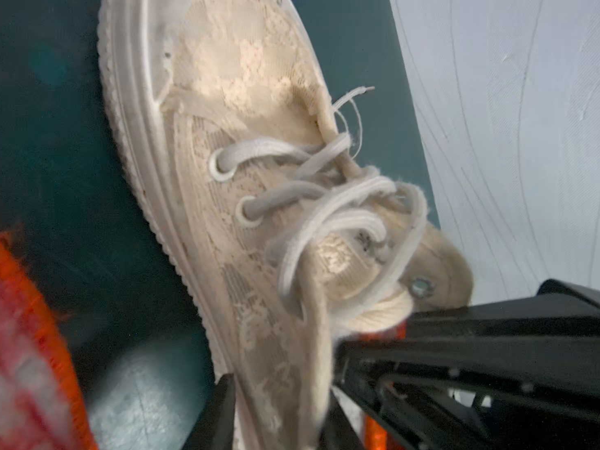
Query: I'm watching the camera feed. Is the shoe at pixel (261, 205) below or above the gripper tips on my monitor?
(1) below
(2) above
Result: 2
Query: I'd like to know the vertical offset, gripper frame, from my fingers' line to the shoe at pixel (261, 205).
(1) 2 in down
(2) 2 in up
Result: 2
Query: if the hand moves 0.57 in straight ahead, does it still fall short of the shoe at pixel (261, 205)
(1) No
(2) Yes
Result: 2
